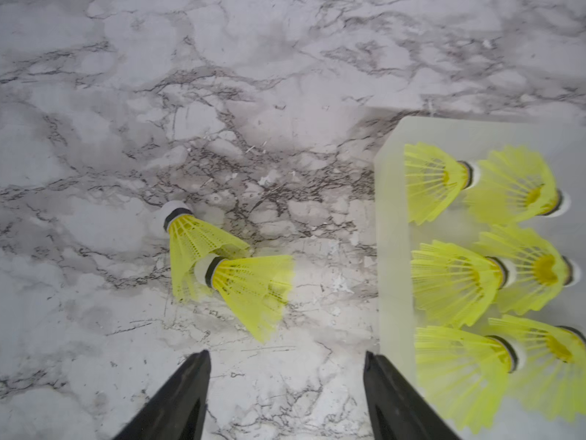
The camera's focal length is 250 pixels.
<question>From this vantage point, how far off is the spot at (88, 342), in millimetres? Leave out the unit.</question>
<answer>199</answer>
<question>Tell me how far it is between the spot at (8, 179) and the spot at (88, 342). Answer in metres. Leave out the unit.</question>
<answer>0.165</answer>
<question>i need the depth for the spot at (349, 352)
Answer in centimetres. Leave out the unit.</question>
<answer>20.9</answer>
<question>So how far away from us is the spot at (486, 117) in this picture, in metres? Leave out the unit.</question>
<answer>0.266</answer>
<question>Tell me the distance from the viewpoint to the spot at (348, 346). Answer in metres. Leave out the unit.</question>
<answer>0.210</answer>
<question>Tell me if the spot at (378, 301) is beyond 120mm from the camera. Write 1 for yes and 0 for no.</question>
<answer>1</answer>
